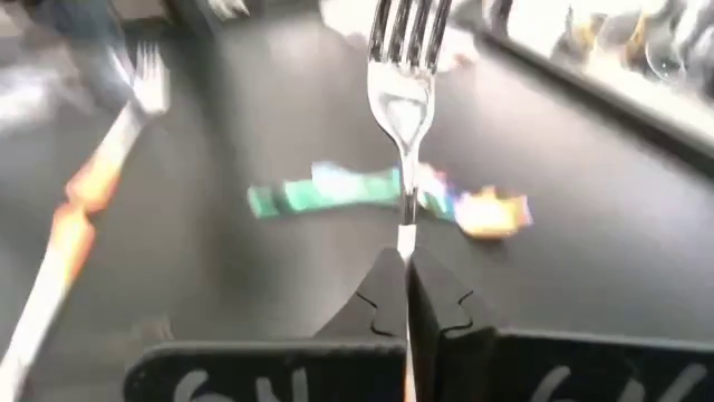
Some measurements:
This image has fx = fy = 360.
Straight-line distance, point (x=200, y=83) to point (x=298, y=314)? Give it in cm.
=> about 34.1 centimeters
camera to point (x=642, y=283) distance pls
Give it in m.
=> about 0.265 meters
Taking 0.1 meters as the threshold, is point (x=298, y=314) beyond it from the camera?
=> yes
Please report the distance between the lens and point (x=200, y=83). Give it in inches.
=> about 17.7 inches
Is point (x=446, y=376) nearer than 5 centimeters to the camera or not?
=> no
